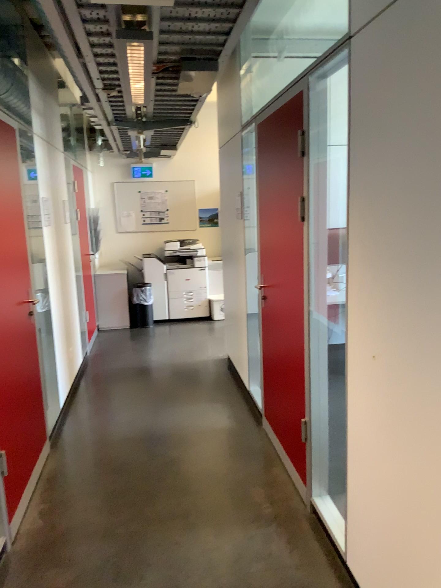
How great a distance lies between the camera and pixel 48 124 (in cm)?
391

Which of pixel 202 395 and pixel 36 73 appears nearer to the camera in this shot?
pixel 36 73

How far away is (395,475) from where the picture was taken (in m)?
1.56

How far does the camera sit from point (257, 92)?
3639 millimetres

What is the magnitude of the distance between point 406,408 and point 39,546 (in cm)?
189

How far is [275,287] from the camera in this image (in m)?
2.79

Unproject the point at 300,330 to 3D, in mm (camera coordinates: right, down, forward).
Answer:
(418, 222, 2500)

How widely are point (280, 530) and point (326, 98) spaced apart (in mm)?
2069

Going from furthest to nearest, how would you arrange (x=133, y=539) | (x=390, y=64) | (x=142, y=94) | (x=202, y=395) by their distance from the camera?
(x=202, y=395), (x=142, y=94), (x=133, y=539), (x=390, y=64)

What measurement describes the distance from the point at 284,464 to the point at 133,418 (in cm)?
136

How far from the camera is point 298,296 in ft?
8.18

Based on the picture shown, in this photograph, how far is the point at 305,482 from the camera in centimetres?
266

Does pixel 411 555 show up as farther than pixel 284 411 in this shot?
No

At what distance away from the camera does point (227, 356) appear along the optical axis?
495 centimetres

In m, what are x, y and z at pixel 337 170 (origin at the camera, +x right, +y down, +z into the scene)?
(0.55, -0.55, 2.27)

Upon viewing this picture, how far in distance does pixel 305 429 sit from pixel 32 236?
2079 mm

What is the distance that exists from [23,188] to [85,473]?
5.85 feet

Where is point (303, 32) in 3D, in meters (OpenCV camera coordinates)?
(0.72, -2.20, 4.19)

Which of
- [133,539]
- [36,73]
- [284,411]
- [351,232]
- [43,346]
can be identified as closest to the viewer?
[351,232]

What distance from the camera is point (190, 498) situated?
2.69 meters

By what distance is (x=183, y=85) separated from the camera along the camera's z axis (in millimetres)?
2744

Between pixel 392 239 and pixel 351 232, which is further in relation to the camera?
pixel 351 232

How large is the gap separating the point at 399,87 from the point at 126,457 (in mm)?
2685
